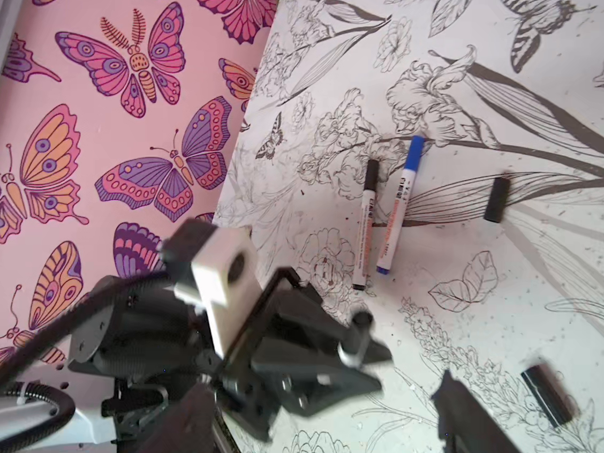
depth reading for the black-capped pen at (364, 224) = 0.398 m
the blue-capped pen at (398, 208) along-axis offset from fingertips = 0.260 m
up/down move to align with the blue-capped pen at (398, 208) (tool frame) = down by 0.086 m
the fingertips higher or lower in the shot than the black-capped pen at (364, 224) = lower
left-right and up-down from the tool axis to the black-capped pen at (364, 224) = right by 0.049 m / down by 0.116 m
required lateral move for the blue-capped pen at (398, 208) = right
